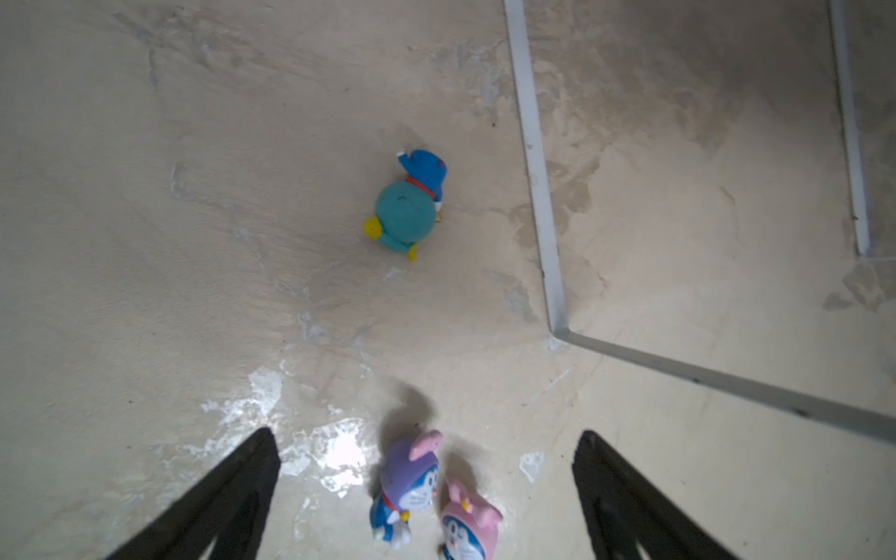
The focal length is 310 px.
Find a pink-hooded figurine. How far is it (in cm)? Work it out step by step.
Position in the image: (471, 518)
Edges: (440, 517), (497, 528)
Apparent size = √((497 - 440)² + (528 - 517)²) = 58 px
Actual size ≈ 2.8 cm
Depth = focal length × actual size / apparent size = 310 × 2.8 / 58 = 15.0 cm
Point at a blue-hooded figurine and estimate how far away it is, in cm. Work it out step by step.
Position in the image: (409, 203)
Edges: (390, 248), (434, 155)
Apparent size = √((434 - 390)² + (248 - 155)²) = 103 px
Actual size ≈ 4.8 cm
Depth = focal length × actual size / apparent size = 310 × 4.8 / 103 = 14.4 cm
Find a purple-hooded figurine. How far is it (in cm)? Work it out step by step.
Position in the image: (409, 479)
Edges: (380, 479), (434, 494)
Apparent size = √((434 - 380)² + (494 - 479)²) = 56 px
Actual size ≈ 2.6 cm
Depth = focal length × actual size / apparent size = 310 × 2.6 / 56 = 14.4 cm
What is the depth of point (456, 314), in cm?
17.7
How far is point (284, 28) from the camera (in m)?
0.159
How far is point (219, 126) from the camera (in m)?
0.152
